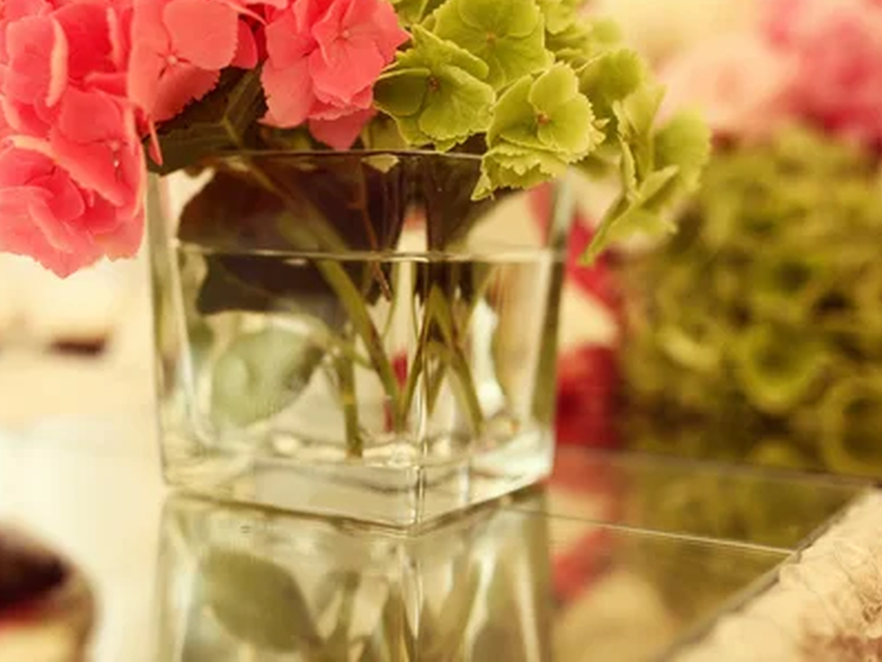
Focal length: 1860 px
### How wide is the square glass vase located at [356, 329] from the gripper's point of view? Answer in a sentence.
The true width of the square glass vase located at [356, 329] is 0.111 m.

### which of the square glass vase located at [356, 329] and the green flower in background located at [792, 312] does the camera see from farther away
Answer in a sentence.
Looking at the square glass vase located at [356, 329] and the green flower in background located at [792, 312], the one further back is the green flower in background.

